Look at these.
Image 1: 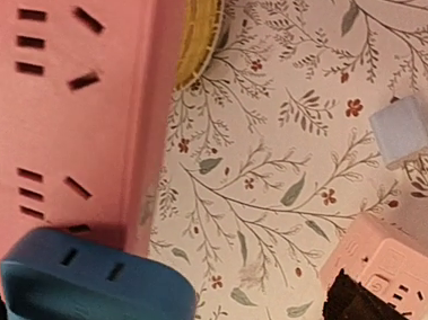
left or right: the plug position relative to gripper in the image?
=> left
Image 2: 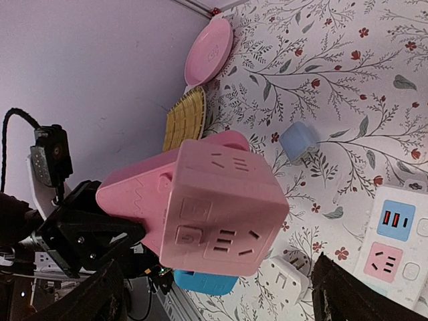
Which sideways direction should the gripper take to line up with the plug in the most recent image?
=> right
